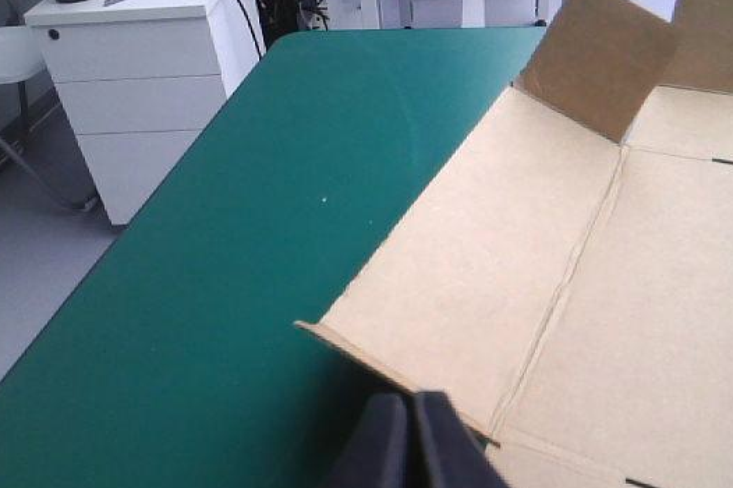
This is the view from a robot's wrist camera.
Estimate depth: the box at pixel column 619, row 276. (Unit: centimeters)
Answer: about 31.1 cm
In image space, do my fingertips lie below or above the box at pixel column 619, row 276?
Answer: below
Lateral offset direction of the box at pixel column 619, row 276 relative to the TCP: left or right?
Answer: right
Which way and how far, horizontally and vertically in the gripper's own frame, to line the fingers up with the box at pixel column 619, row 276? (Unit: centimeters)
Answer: right by 9.8 cm and down by 4.4 cm
